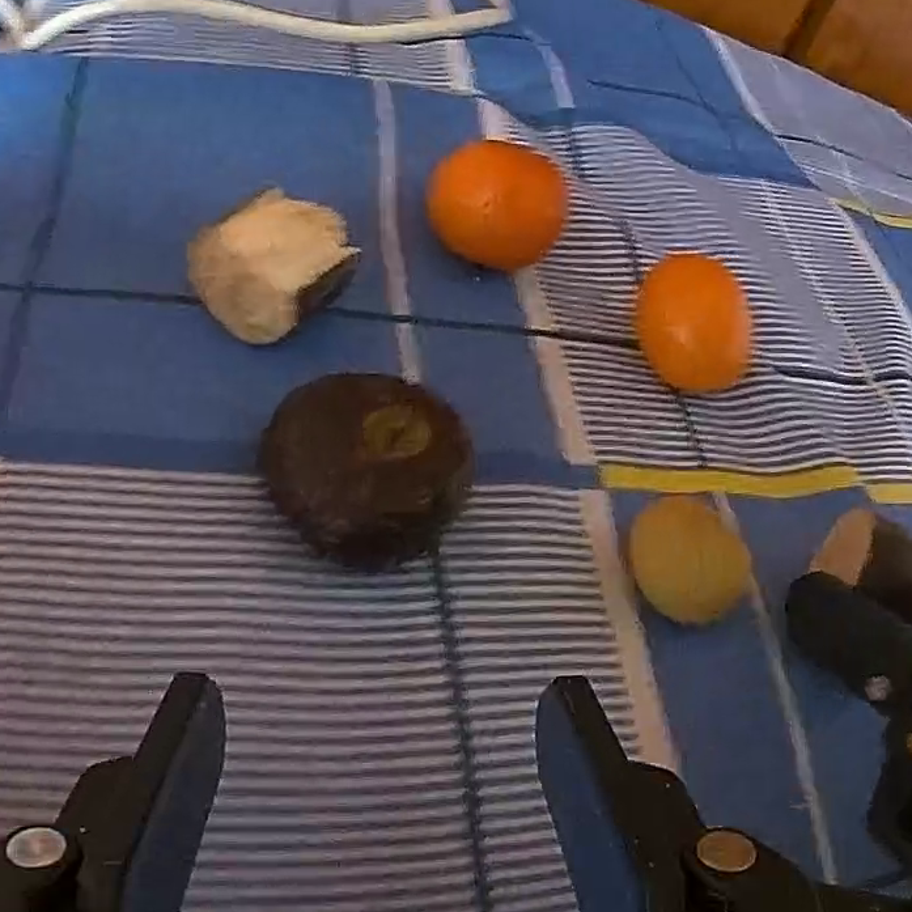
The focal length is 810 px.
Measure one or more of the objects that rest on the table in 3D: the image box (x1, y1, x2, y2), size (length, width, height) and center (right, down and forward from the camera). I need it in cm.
- dark brown mushroom: [259, 373, 474, 569]; [3.7, 3.7, 2.1]; [-1.8, 0.5, 15.9] cm

